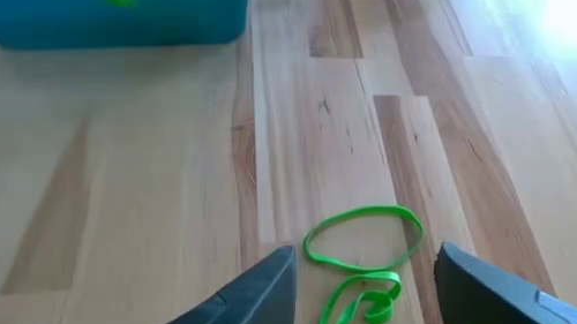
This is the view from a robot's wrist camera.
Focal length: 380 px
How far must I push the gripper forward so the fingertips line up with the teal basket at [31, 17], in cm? About 16.1 cm.
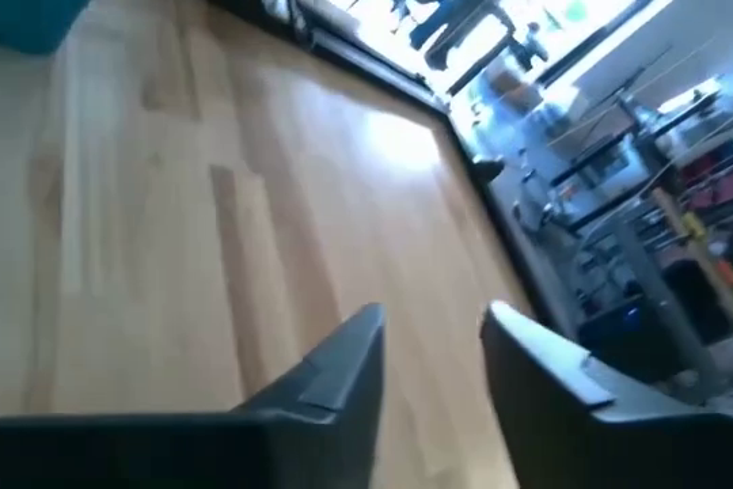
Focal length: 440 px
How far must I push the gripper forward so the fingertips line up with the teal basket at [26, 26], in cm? About 18.9 cm.
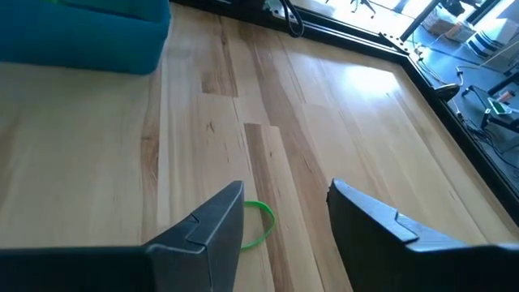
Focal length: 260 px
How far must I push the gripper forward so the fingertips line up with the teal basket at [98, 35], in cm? About 15.2 cm.
